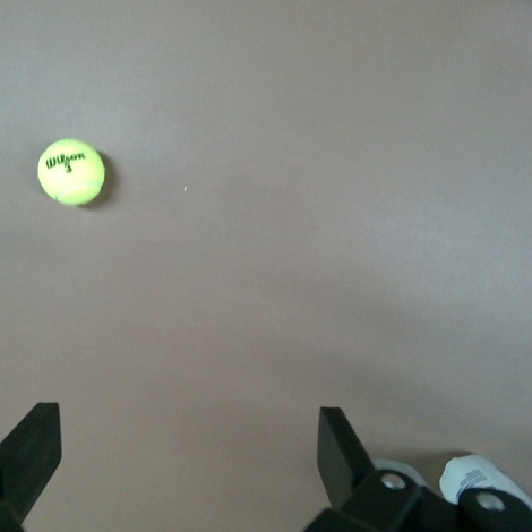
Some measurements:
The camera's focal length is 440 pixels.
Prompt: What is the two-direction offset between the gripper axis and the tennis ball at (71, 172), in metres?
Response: 0.14 left / 0.13 up

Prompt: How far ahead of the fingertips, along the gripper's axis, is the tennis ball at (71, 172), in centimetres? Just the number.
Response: 30

